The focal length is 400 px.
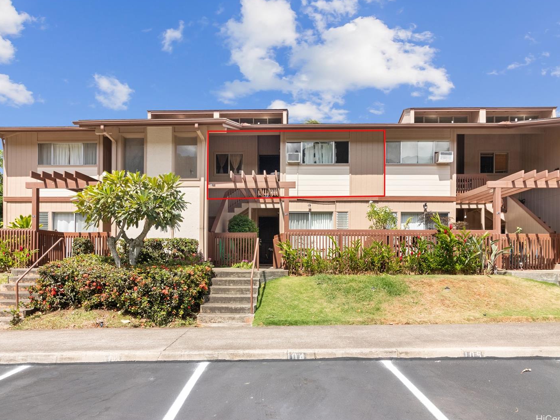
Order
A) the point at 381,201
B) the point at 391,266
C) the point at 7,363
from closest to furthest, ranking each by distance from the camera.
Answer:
the point at 7,363
the point at 391,266
the point at 381,201

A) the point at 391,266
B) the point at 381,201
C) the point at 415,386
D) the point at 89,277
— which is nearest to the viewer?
the point at 415,386

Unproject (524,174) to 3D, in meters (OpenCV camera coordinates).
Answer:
(9.32, -1.35, 15.51)

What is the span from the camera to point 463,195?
17.8 metres

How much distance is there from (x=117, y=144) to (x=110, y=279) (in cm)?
647

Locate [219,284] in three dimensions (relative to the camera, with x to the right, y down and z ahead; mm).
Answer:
(-1784, 2203, 11934)

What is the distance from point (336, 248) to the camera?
45.0ft

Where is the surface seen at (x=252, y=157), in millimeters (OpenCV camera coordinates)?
(-1404, -2666, 20384)

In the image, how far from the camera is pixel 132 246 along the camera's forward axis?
11943 mm

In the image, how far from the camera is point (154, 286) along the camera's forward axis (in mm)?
10460

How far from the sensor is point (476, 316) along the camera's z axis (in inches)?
408

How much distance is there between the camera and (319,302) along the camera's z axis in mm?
11302

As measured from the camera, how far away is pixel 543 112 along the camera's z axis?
23244mm

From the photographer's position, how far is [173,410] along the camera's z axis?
5241mm

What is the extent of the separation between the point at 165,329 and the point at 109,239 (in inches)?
147

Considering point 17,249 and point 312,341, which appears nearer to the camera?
point 312,341

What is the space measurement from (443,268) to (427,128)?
283 inches

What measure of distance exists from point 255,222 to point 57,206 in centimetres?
902

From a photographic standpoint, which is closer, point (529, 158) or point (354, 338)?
point (354, 338)

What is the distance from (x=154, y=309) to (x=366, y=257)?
7.03 meters

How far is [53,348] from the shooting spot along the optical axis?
7937mm

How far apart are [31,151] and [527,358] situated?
66.0 ft

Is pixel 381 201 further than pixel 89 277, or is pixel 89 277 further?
pixel 381 201
